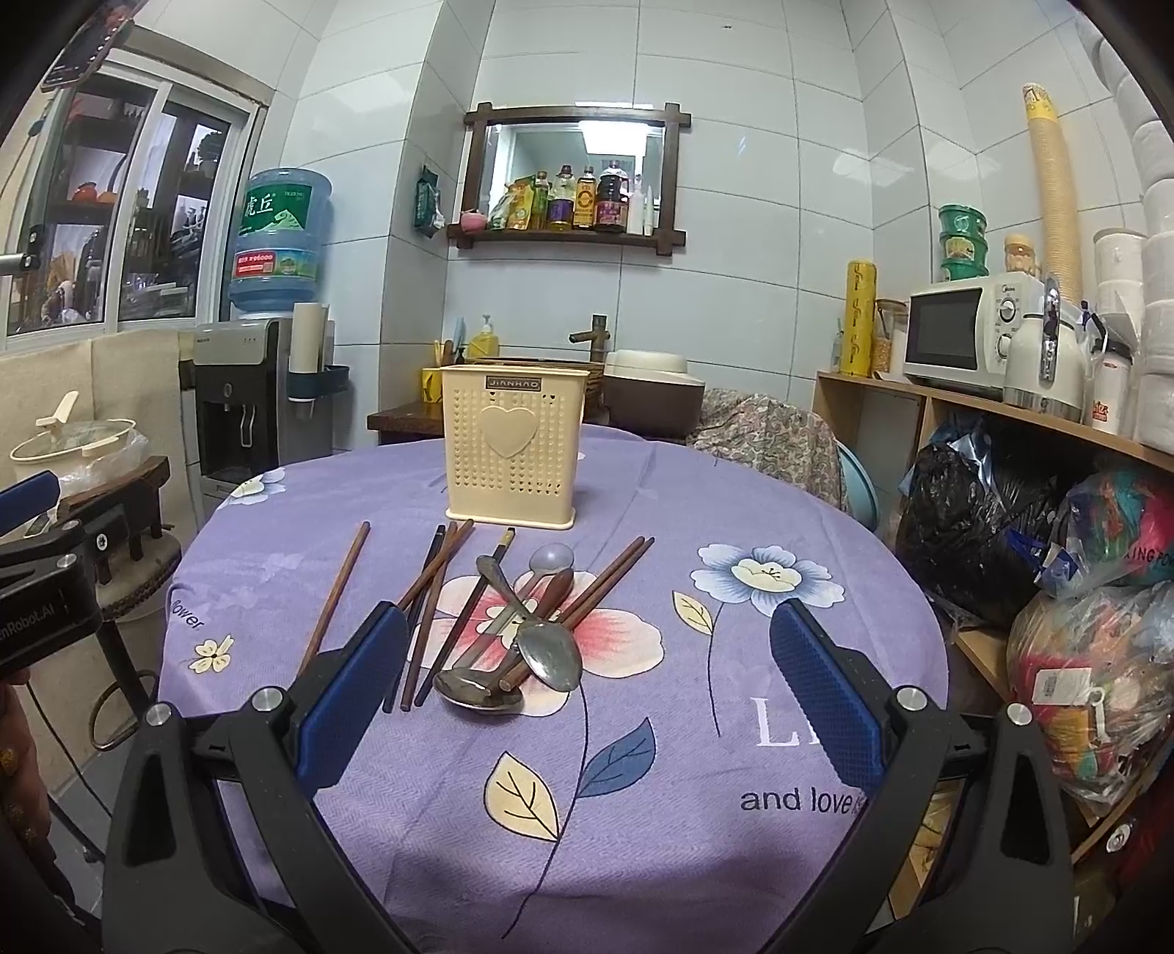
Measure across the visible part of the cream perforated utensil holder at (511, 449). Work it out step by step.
Real size ≈ 13.2 cm
Edge pixels: (445, 437), (578, 450)
Apparent size = sqrt((578 - 445)^2 + (450 - 437)^2) = 134 px
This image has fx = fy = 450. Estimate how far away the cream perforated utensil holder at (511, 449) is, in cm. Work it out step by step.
Depth = focal length * real size / apparent size = 450 * 13.2 / 134 = 44.3 cm
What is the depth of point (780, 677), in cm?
24.2
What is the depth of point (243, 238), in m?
0.77
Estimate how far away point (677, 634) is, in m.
0.29
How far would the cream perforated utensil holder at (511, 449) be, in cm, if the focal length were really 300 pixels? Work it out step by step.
Depth = focal length * real size / apparent size = 300 * 13.2 / 134 = 29.6 cm
